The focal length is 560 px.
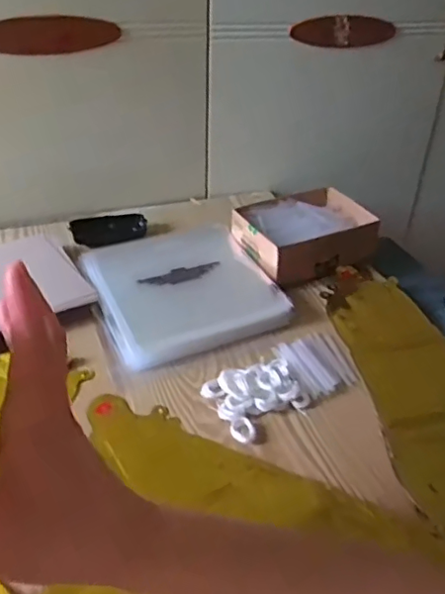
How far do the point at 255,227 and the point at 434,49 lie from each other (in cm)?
54.2

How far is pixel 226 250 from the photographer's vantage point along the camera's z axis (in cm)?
81.6

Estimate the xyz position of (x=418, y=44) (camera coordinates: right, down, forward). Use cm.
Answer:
(37.1, -47.8, 101.0)

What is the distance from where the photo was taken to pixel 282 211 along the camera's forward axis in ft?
2.704

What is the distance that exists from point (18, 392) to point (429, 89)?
104.7 cm

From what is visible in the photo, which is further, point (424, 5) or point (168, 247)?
point (424, 5)

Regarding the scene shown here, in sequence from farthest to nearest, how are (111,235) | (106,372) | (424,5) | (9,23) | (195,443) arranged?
(424,5) > (111,235) > (9,23) > (106,372) > (195,443)

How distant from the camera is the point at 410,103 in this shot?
1.085m

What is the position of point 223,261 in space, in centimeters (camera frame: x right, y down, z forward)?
(0.3, -5.0, 79.2)

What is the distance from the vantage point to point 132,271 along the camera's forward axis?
758 mm

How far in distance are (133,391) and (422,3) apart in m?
0.891

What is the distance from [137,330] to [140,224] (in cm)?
25.5

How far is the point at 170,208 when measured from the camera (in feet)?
3.181

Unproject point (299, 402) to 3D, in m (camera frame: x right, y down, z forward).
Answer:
(0.084, 0.115, 0.616)

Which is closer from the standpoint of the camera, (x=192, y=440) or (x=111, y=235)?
(x=192, y=440)

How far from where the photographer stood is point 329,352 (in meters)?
0.682

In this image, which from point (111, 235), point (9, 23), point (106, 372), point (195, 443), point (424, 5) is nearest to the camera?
point (195, 443)

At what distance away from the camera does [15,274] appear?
0.257 m

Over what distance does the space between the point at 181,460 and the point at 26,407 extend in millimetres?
338

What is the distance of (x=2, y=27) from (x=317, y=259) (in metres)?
0.522

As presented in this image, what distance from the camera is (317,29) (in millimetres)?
899

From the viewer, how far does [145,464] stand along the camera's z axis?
1.841 feet

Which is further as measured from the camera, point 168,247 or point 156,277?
point 168,247
